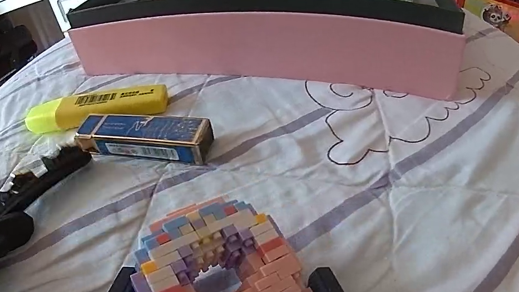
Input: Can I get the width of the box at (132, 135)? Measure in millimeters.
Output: approximately 22 millimeters
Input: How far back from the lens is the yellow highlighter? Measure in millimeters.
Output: approximately 204 millimeters
